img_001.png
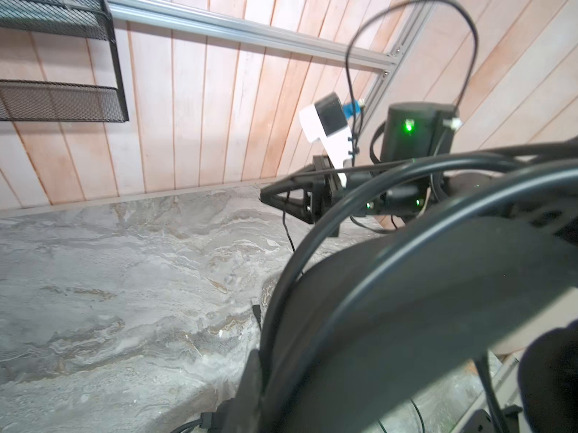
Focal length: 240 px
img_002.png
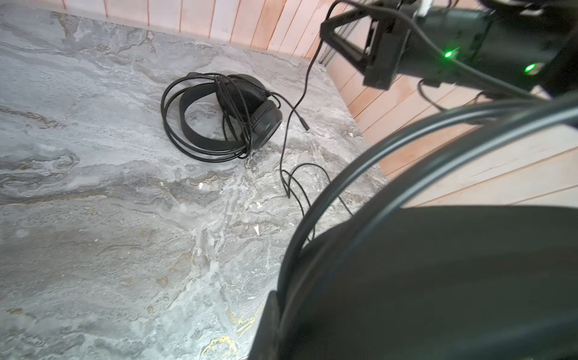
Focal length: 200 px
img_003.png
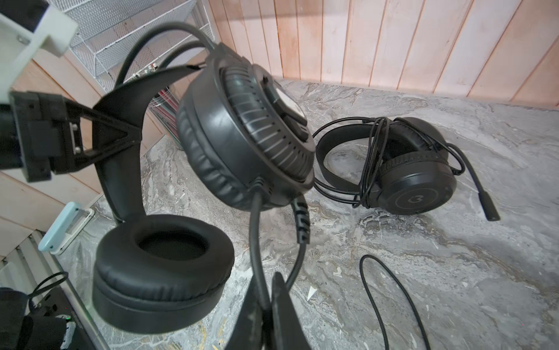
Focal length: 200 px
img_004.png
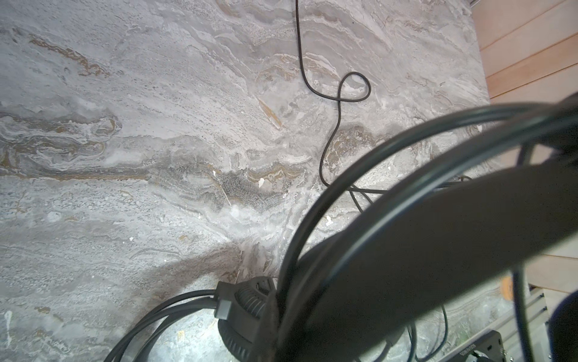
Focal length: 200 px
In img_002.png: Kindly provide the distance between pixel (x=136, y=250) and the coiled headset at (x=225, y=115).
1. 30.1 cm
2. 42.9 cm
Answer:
1
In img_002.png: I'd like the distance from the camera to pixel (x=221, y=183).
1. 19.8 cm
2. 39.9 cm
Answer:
2
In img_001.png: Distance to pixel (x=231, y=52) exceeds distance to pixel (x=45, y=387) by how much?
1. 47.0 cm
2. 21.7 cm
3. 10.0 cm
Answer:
2
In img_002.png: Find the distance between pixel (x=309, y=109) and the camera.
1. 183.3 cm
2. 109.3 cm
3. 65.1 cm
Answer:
3
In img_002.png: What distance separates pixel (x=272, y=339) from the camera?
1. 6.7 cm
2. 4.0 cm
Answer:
1
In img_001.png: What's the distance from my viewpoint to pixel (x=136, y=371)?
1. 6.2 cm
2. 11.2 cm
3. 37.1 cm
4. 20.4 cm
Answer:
3
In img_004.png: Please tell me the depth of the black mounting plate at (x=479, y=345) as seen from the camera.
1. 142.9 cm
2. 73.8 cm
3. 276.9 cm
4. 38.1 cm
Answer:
4
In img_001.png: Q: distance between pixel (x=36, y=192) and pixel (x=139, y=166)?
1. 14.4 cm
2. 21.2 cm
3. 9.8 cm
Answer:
2
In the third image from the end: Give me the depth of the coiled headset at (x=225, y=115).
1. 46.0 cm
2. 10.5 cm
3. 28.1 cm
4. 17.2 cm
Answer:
1
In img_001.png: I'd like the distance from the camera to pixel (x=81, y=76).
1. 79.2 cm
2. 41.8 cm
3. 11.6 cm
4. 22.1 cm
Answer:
2
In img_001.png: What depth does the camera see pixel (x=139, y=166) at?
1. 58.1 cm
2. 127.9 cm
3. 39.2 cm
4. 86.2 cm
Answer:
1
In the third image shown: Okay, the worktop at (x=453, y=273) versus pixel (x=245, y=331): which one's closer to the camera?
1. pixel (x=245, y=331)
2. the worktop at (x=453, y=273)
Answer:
1
